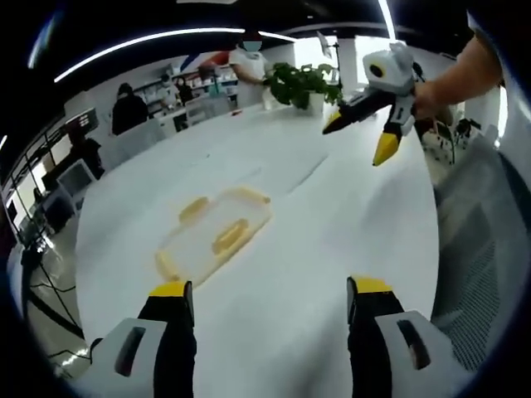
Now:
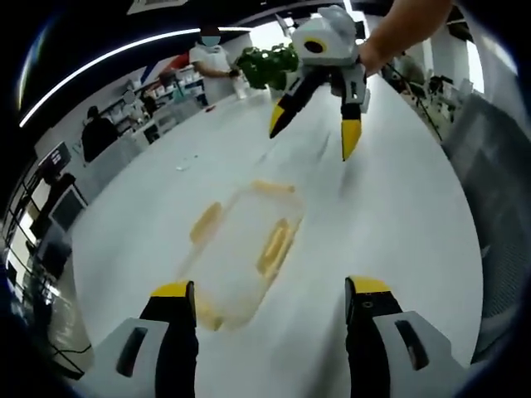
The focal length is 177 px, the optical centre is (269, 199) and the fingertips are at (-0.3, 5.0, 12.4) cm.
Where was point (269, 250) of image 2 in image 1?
[223, 238]
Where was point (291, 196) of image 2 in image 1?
[264, 206]
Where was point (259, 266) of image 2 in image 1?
[214, 248]
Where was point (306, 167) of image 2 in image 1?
[288, 185]
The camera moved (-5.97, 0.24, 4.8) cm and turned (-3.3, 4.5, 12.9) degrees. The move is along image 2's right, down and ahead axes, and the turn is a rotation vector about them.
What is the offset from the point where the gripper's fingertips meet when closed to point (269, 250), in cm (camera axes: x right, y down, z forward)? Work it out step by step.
Same point in image 1: (223, 238)
Lens distortion: small
With the camera's turn undone = (223, 238) rotated by (3.3, -4.5, -12.9) degrees = (218, 239)
Disparity in x = 218 - 269 = -51 px
Pixels from centre = 218 - 269 = -51 px
Depth = (focal length * move right - pixels from centre * move ahead) / disparity = (177 * (-5.97) - (-51) * 4.8) / (-51) = (-1056.69 - (-244.8)) / (-51) = -811.89 / (-51) = 15.9 cm
Right of the camera: about 0.0 cm
Down from the camera: about 4.8 cm
From the fingertips = (right, down, depth) - fingertips = (0.0, 4.8, 15.9) - (-0.3, 5.0, 12.4) = (0.3, -0.2, 3.5) cm
If I closed now, would that point be between the fingertips? no
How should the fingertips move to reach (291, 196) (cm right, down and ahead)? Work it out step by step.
Same point in image 1: (264, 206)
Lens distortion: small
With the camera's turn undone = (264, 206) rotated by (3.3, -4.5, -12.9) degrees = (251, 198)
Disparity in x = 251 - 291 = -40 px
Pixels from centre = 251 - 269 = -18 px
Depth = (focal length * move right - pixels from centre * move ahead) / disparity = (177 * (-5.97) - (-18) * 4.8) / (-40) = (-1056.69 - (-86.4)) / (-40) = -970.29 / (-40) = 24.3 cm
Right of the camera = (x - centre x) * depth / focal length = (291 - 269) * 24.3 / 177 = 3.0 cm
Down from the camera = (y - centre y) * depth / focal length = (196 - 199) * 24.3 / 177 = -0.4 cm
From the fingertips = (right, down, depth) - fingertips = (3.0, -0.4, 24.3) - (-0.3, 5.0, 12.4) = (3.3, -5.4, 11.9) cm
If I closed now, would that point be between the fingertips? no
